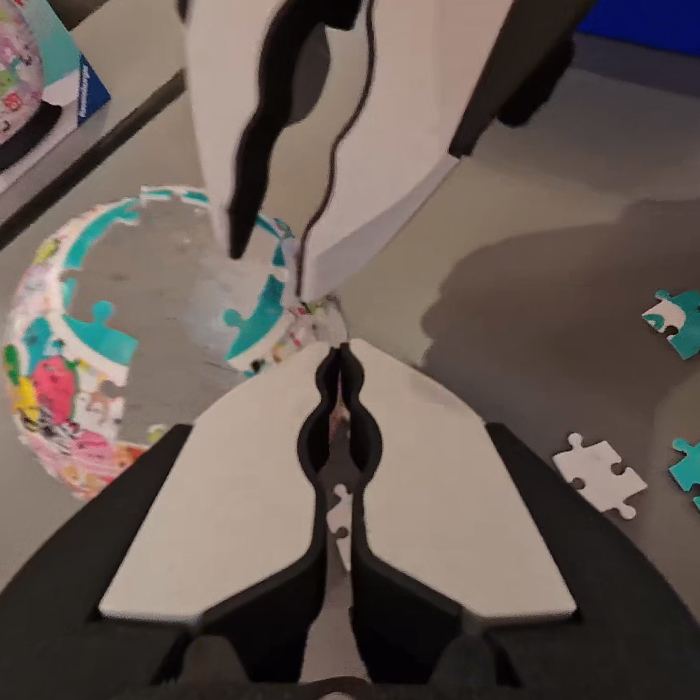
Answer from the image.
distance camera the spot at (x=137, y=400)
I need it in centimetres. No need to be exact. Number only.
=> 14
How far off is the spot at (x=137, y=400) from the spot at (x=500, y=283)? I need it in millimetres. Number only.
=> 198
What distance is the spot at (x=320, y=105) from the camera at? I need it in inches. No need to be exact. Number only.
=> 14
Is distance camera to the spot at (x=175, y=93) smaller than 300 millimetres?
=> No
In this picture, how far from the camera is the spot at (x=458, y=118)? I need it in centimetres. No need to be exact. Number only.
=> 11
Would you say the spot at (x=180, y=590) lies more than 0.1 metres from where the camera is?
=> No
